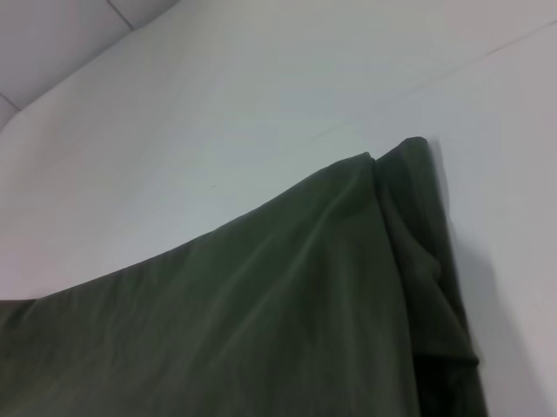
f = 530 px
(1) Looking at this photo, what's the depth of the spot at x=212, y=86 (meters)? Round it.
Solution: 0.62
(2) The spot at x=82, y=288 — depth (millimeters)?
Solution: 486
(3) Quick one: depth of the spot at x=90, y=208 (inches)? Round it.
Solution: 24
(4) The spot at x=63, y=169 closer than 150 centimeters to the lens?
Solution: Yes.
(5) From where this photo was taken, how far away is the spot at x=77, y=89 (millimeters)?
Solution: 995
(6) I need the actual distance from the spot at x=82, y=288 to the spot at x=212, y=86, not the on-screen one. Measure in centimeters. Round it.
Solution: 27
